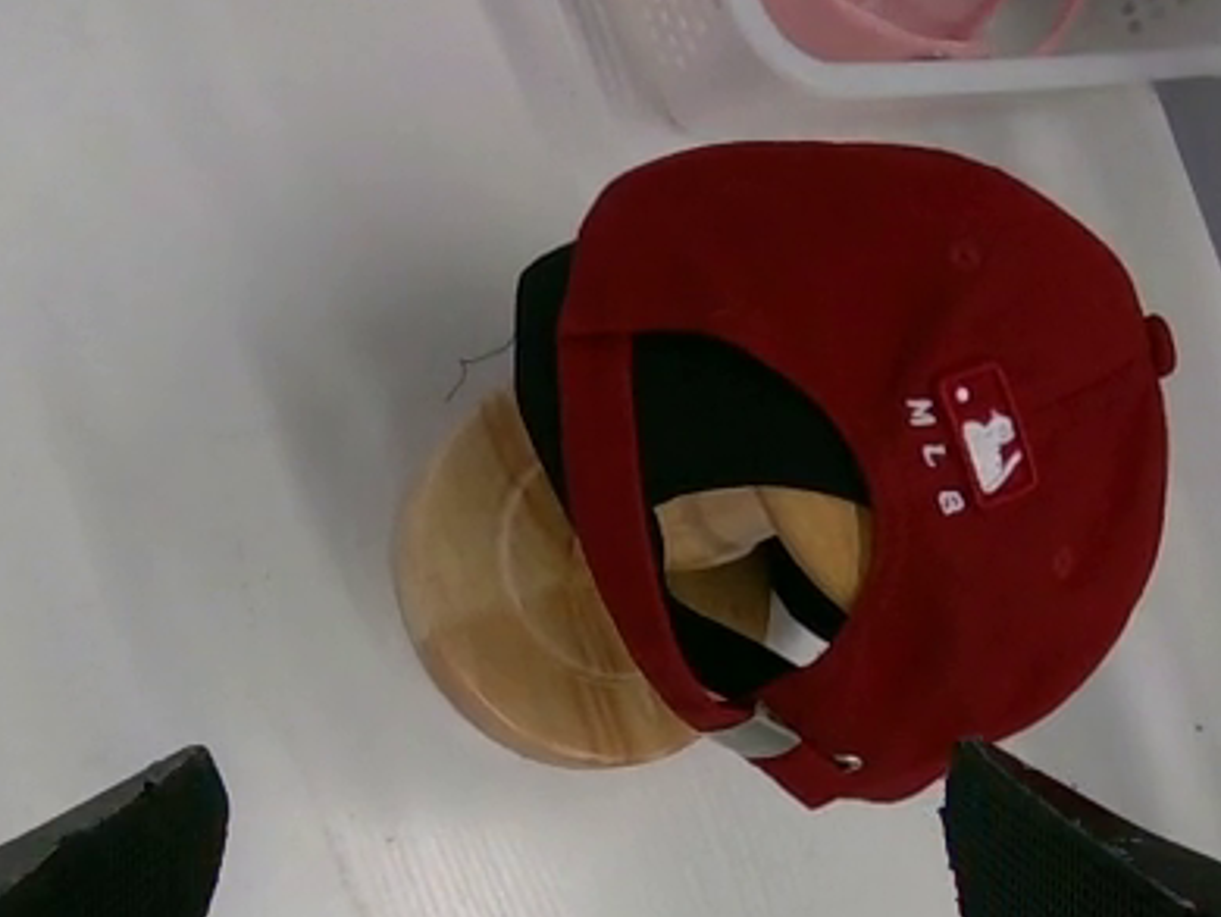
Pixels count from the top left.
- Seen from the wrist camera, is moving the red cap at (896,430) toward the basket at (1147,7) a move to the right or to the left?
- right
- Based on the photo, is the red cap at (896,430) narrow enough to grip with fingers that open to 7.9 centimeters? Answer yes or no.
- no
- Is the basket at (1147,7) closer to the camera or farther from it than the red cap at (896,430)?
- farther
- In the wrist camera image, which vertical direction is the red cap at (896,430) from the basket at (1147,7)? Reply with down or up.
- down
